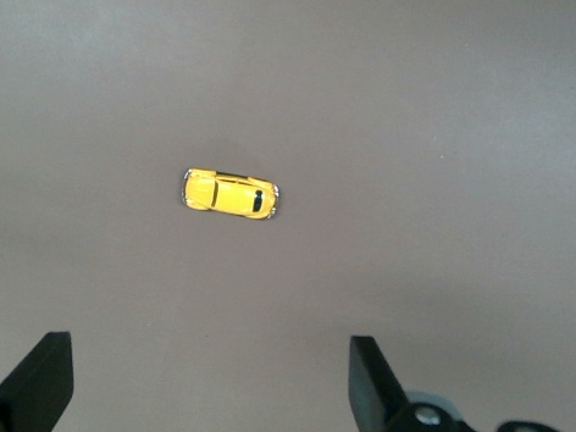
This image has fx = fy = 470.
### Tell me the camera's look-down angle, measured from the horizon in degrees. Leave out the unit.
78

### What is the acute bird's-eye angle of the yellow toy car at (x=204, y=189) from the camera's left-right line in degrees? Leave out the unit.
8

